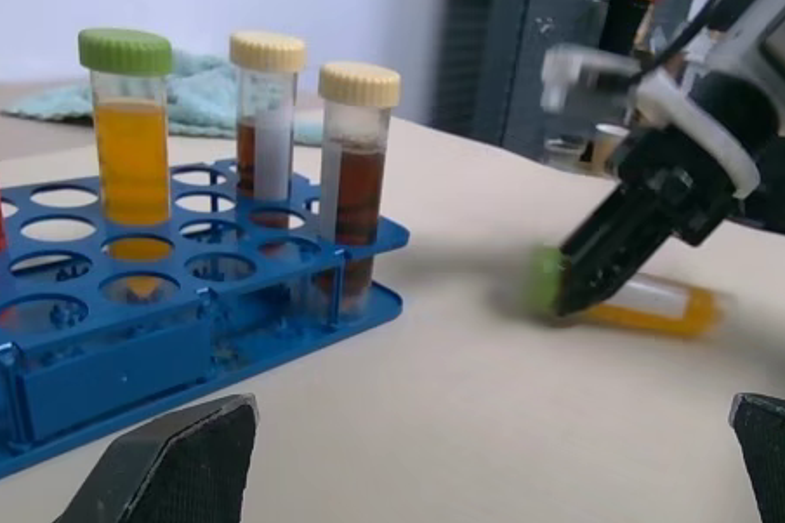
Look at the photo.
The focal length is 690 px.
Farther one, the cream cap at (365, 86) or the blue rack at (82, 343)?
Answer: The cream cap is further.
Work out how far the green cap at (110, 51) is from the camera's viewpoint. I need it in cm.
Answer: Roughly 25.6 cm.
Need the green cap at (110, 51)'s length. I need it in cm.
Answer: It's about 3.3 cm long.
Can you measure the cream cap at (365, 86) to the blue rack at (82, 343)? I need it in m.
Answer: Estimated: 0.147 m.
